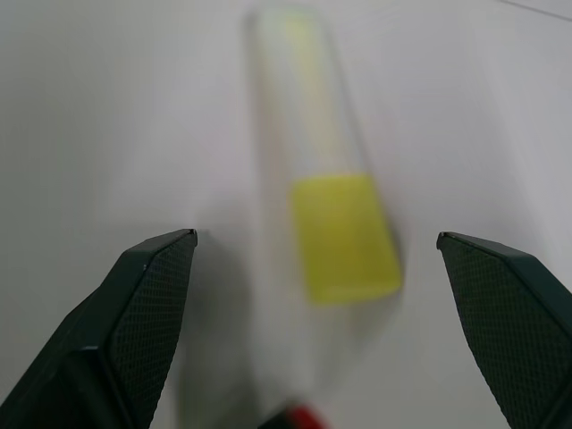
point <364, 177> compared to point <500, 297>, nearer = point <500, 297>
point <347, 142> distance from viewpoint (centimetres) = 12.8
estimated depth of point <261, 221> (centimetres) = 11.4
point <124, 264> vs point <271, 369> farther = point <271, 369>
